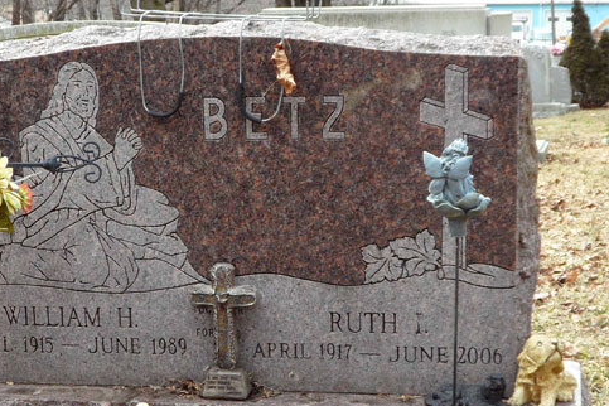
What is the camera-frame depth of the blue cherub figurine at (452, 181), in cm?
338.5
